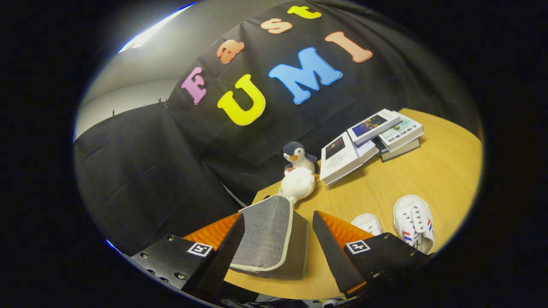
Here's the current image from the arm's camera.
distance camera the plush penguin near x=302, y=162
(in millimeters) 667
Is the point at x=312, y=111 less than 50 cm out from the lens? nope
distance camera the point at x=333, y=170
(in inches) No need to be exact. 19
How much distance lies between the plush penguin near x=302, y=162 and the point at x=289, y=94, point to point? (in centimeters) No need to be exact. 47
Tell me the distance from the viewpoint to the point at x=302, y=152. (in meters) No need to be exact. 0.65
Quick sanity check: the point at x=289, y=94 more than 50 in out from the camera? nope
